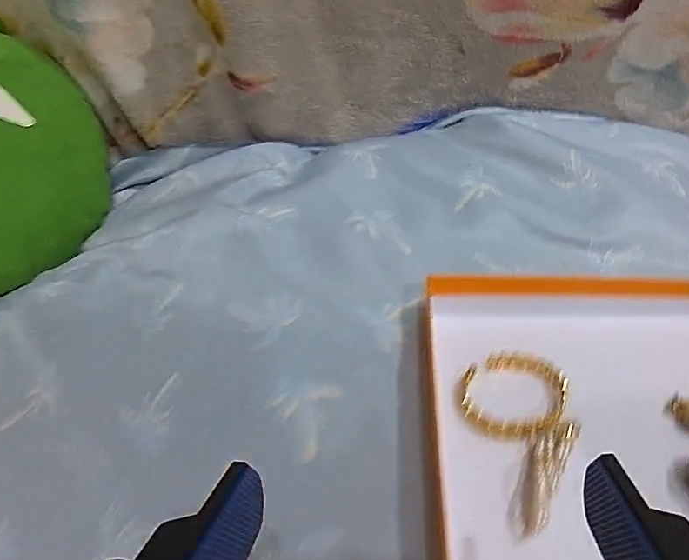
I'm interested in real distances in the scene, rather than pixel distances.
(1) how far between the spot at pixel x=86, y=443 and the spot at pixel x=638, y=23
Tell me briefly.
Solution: 51.6 centimetres
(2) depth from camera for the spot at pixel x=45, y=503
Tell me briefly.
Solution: Approximately 23.1 centimetres.
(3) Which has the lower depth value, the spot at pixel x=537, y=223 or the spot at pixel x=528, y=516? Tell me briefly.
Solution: The closer one is the spot at pixel x=528, y=516.
